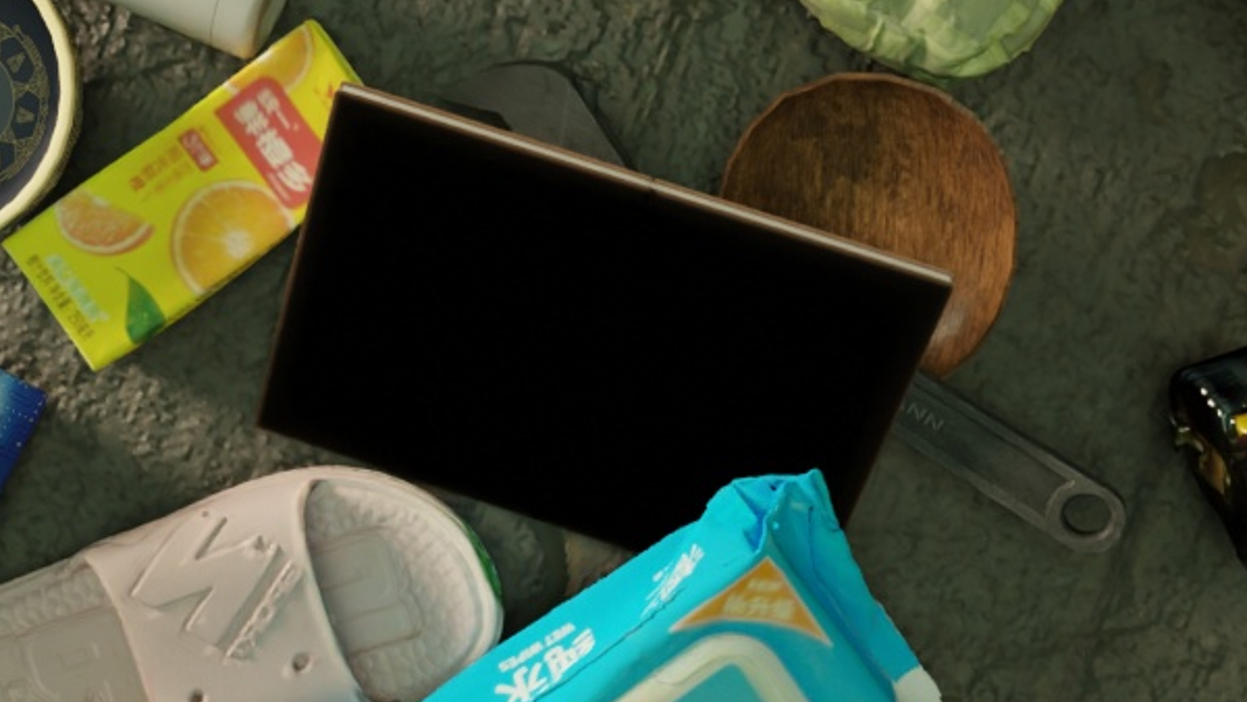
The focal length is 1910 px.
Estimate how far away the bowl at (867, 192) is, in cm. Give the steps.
Endpoints: (755, 116), (995, 321)
Physical size ≈ 10.9 cm
Size in the image = √((995 − 755)² + (321 − 116)²) = 316 px
Depth = focal length × physical size / size in the image = 1910 × 10.9 / 316 = 65.9 cm
